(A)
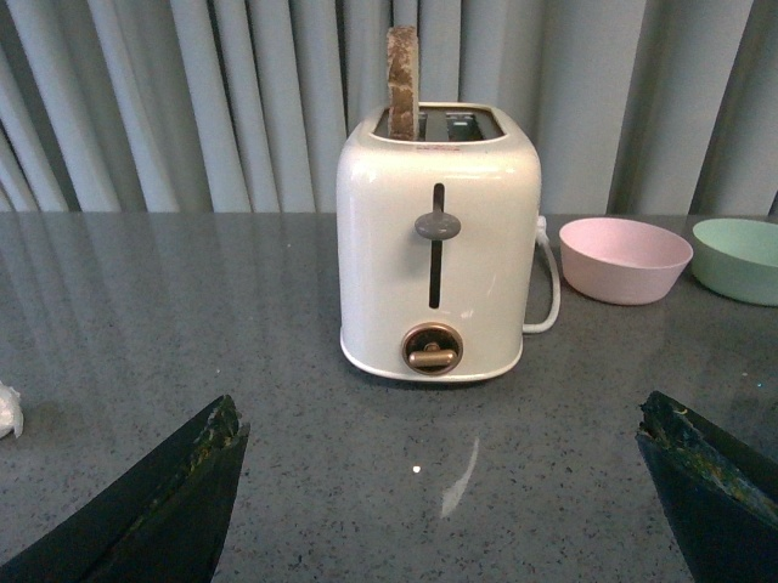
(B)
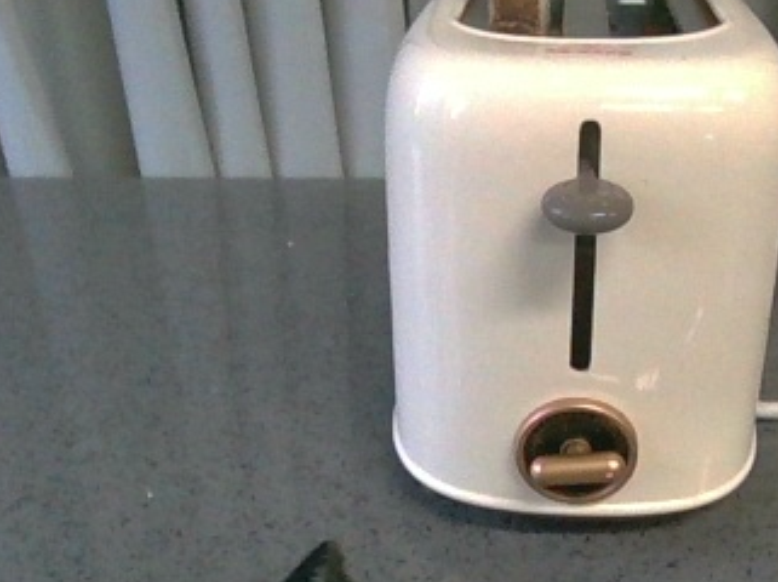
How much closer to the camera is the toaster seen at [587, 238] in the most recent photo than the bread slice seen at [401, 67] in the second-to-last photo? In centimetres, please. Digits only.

4.6

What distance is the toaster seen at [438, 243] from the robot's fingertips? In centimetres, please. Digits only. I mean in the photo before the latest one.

18.0

